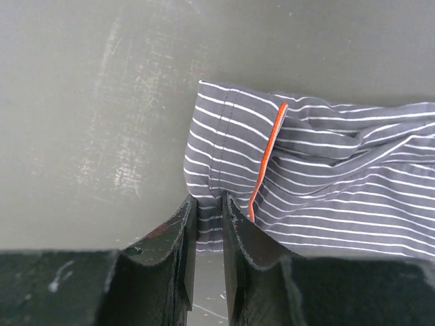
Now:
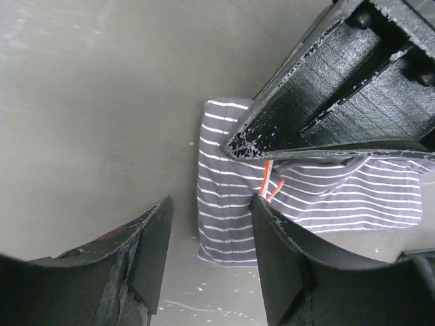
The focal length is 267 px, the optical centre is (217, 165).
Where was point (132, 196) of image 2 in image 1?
[144, 204]
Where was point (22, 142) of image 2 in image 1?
[60, 163]
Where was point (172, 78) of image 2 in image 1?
[166, 100]
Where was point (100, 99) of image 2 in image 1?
[109, 126]
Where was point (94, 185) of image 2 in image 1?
[113, 194]
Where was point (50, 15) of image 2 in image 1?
[69, 70]
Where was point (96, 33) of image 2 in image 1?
[101, 76]
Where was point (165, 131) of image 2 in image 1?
[165, 147]
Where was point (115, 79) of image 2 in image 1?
[118, 108]
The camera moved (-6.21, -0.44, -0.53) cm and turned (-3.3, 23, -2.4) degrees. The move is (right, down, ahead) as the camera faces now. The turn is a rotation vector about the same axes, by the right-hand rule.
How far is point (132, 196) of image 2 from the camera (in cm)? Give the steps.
Same point in image 1: (144, 204)
Lens distortion: small
Without the rotation = (144, 204) rotated by (3.3, -23, 2.4) degrees = (6, 189)
Disparity in x = 6 - 132 = -126 px
Pixels from centre = 6 - 217 = -211 px
Depth = (focal length * move right - pixels from centre * move ahead) / disparity = (267 * (-6.21) - (-211) * (-0.53)) / (-126) = (-1658.07 - 111.83) / (-126) = -1769.9 / (-126) = 14.0 cm
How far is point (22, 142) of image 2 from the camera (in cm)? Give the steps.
Same point in image 1: (60, 163)
Lens distortion: small
Without the rotation = (60, 163) rotated by (3.3, -23, 2.4) degrees = (-144, 130)
Disparity in x = -144 - 22 = -166 px
Pixels from centre = -144 - 217 = -361 px
Depth = (focal length * move right - pixels from centre * move ahead) / disparity = (267 * (-6.21) - (-361) * (-0.53)) / (-166) = (-1658.07 - 191.33) / (-166) = -1849.4 / (-166) = 11.1 cm
